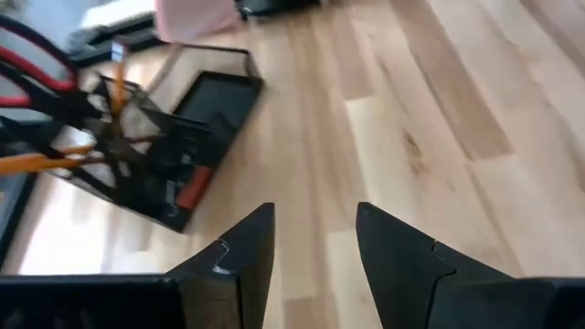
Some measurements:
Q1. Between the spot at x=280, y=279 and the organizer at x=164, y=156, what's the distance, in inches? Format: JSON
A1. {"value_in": 7}

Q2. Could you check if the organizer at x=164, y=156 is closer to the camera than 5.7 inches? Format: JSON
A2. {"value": false}

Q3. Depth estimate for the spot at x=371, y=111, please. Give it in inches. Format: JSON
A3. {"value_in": 12}

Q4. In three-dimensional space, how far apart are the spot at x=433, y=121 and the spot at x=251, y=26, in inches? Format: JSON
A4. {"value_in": 12}

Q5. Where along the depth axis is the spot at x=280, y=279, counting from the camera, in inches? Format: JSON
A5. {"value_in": 10}

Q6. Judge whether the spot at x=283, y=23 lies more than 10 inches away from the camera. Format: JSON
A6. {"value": true}

